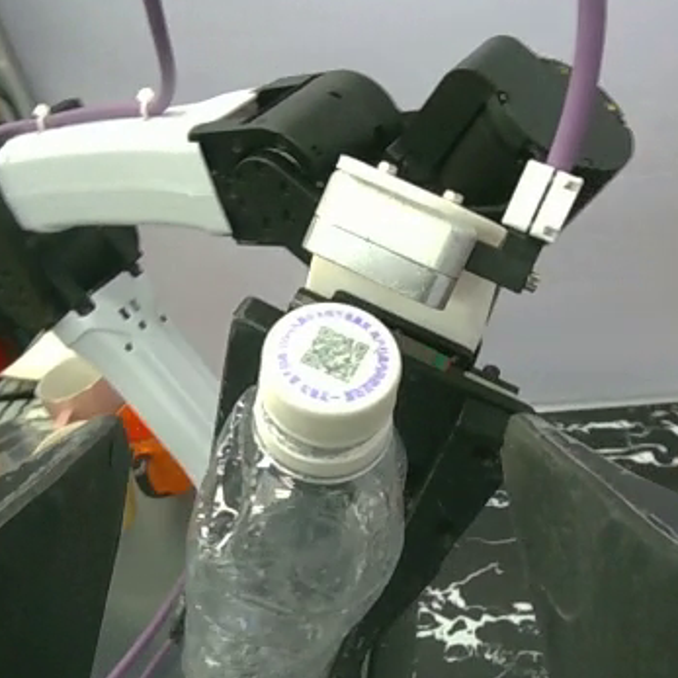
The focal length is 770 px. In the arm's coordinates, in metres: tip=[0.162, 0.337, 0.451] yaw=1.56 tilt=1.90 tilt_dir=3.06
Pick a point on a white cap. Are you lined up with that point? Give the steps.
White cap: pixel (331, 368)
Where the gripper would land, going straight down: (309, 426)
Offset right in the image ≈ 0.006 m
Offset up in the image ≈ 0.011 m
Image right, in the arm's axes = (cos(yaw), sin(yaw)) = (cos(1.56), sin(1.56)) = (0.011, 1.000)
Image up, in the arm's axes = (-sin(yaw), cos(yaw)) = (-1.000, 0.011)
Move = offset right * image right + offset up * image up = 0.006 * (0.011, 1.000) + 0.011 * (-1.000, 0.011) = (-0.011, 0.006) m
New position = tip + move = (0.162, 0.337) + (-0.011, 0.006) = (0.151, 0.343) m
Length of the move = sqrt((-0.011)^2 + 0.006^2) = 0.013 m
Lined up (within 0.02 m)? 0.013 < 0.02, so yes
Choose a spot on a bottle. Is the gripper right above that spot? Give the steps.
Bottle: pixel (296, 532)
Where the gripper would land, going straight down: (309, 426)
Offset right in the image ≈ -0.012 m
Offset up in the image ≈ 0.011 m, ignoring height (the point only appears below the landing spot because of the viewpoint)
Image right, in the arm's axes = (cos(yaw), sin(yaw)) = (cos(1.56), sin(1.56)) = (0.011, 1.000)
Image up, in the arm's axes = (-sin(yaw), cos(yaw)) = (-1.000, 0.011)
Move = offset right * image right + offset up * image up = -0.012 * (0.011, 1.000) + 0.011 * (-1.000, 0.011) = (-0.011, -0.012) m
New position = tip + move = (0.162, 0.337) + (-0.011, -0.012) = (0.151, 0.325) m
Length of the move = sqrt((-0.011)^2 + (-0.012)^2) = 0.016 m
Lined up (within 0.02 m)? 0.016 < 0.02, so yes
